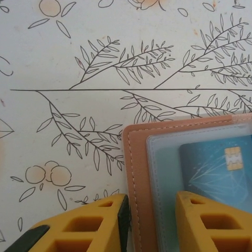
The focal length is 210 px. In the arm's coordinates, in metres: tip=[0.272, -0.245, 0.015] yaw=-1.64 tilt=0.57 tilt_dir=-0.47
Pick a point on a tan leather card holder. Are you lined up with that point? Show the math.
Tan leather card holder: at (139, 173)
Where the gripper would land: (150, 201)
Offset right in the image ~ -0.005 m
Offset up in the image ~ 0.013 m
Image right, in the arm's axes = (cos(yaw), sin(yaw)) = (cos(-1.64), sin(-1.64)) = (-0.069, -0.998)
Image up, in the arm's axes = (-sin(yaw), cos(yaw)) = (0.998, -0.069)
Move = offset right * image right + offset up * image up = -0.005 * (-0.069, -0.998) + 0.013 * (0.998, -0.069) = (0.013, 0.004) m
Target = tip + move = (0.272, -0.245) + (0.013, 0.004) = (0.285, -0.241) m
Length of the move = sqrt(0.013**2 + 0.004**2) = 0.014 m
Lined up (within 0.02 m)? 0.014 < 0.02, so yes
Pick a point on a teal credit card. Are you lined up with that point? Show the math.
Teal credit card: at (233, 173)
Where the gripper would land: (150, 201)
Offset right in the image ~ 0.041 m
Offset up in the image ~ 0.011 m
Image right, in the arm's axes = (cos(yaw), sin(yaw)) = (cos(-1.64), sin(-1.64)) = (-0.069, -0.998)
Image up, in the arm's axes = (-sin(yaw), cos(yaw)) = (0.998, -0.069)
Move = offset right * image right + offset up * image up = 0.041 * (-0.069, -0.998) + 0.011 * (0.998, -0.069) = (0.008, -0.042) m
Target = tip + move = (0.272, -0.245) + (0.008, -0.042) = (0.280, -0.287) m
Length of the move = sqrt(0.008**2 + (-0.042)**2) = 0.043 m
Lined up (within 0.02 m)? 0.043 >= 0.02, so no
